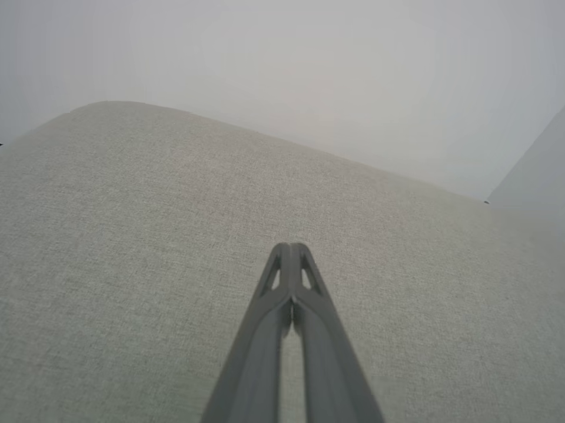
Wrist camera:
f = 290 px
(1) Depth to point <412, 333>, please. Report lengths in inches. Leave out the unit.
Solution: 9.2
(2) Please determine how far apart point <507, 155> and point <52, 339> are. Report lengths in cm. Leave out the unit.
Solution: 88.2
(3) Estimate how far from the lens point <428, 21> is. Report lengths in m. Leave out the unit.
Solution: 0.529
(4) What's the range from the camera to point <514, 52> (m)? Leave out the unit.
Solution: 0.539
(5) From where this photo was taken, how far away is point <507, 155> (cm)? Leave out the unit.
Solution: 67.2
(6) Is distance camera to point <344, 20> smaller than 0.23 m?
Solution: No
